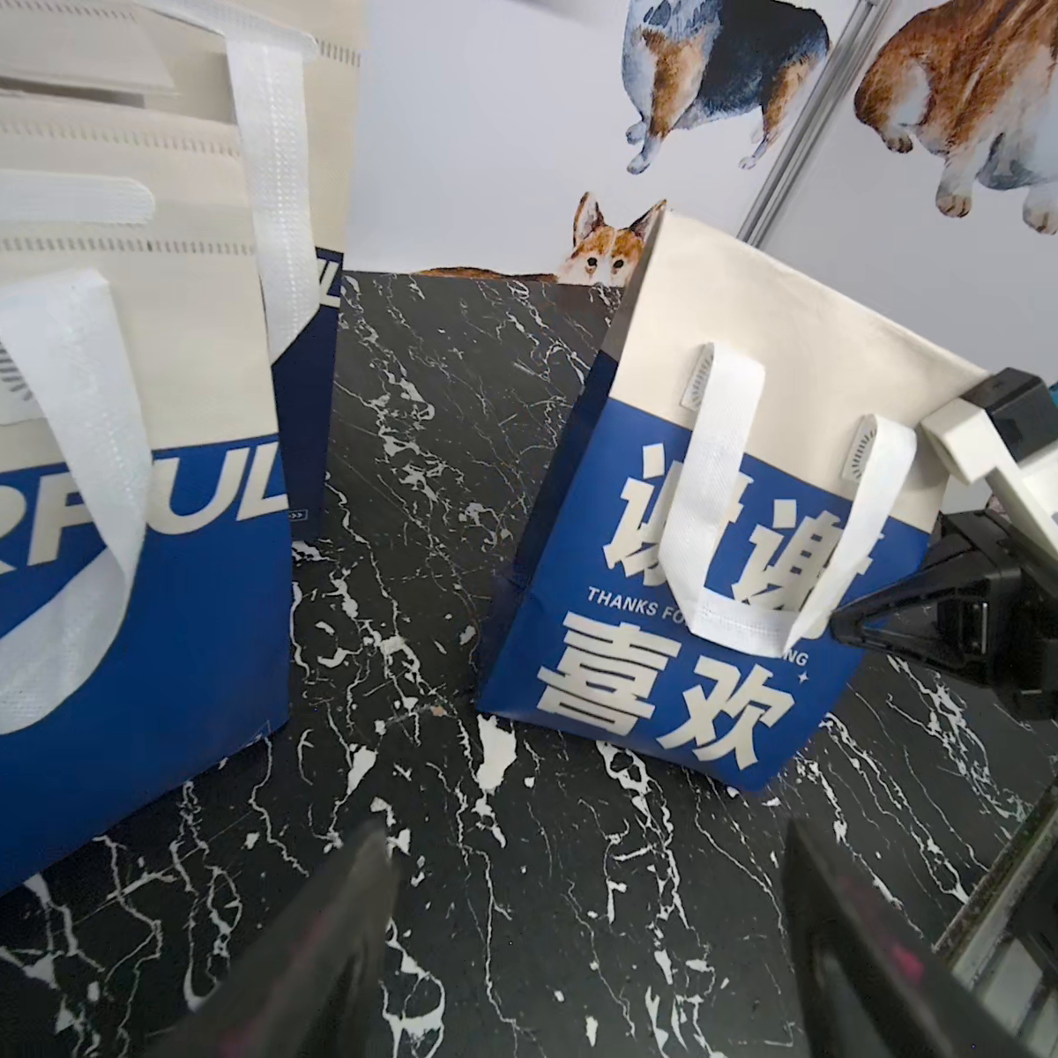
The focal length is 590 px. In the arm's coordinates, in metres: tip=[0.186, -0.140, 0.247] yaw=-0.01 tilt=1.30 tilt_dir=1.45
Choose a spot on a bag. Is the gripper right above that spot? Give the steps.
Bag: at (743, 487)
Going straight down, the gripper lands at: (379, 1047)
Error right in the picture ≈ 0.092 m
Error up in the picture ≈ 0.169 m
Picture right, in the arm's axes = (cos(yaw), sin(yaw)) = (cos(-0.01), sin(-0.01)) = (1.000, -0.010)
Picture up, in the arm's axes = (-sin(yaw), cos(yaw)) = (0.010, 1.000)
Move = error right × picture right + error up × picture up = 0.092 × (1.000, -0.010) + 0.169 × (0.010, 1.000) = (0.094, 0.168) m
Target = tip + move = (0.186, -0.140) + (0.094, 0.168) = (0.280, 0.028) m
Length of the move = √(0.094² + 0.168²) = 0.193 m
Lined up (within 0.02 m)? 0.193 ≥ 0.02, so no
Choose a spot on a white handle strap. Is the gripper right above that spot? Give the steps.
White handle strap: at (272, 49)
Going straight down, the gripper lands at: (379, 1047)
Error right in the picture ≈ -0.131 m
Error up in the picture ≈ 0.224 m
Picture right, in the arm's axes = (cos(yaw), sin(yaw)) = (cos(-0.01), sin(-0.01)) = (1.000, -0.010)
Picture up, in the arm's axes = (-sin(yaw), cos(yaw)) = (0.010, 1.000)
Move = error right × picture right + error up × picture up = -0.131 × (1.000, -0.010) + 0.224 × (0.010, 1.000) = (-0.129, 0.225) m
Target = tip + move = (0.186, -0.140) + (-0.129, 0.225) = (0.057, 0.085) m
Length of the move = √((-0.129)² + 0.225²) = 0.259 m
Lined up (within 0.02 m)? 0.259 ≥ 0.02, so no
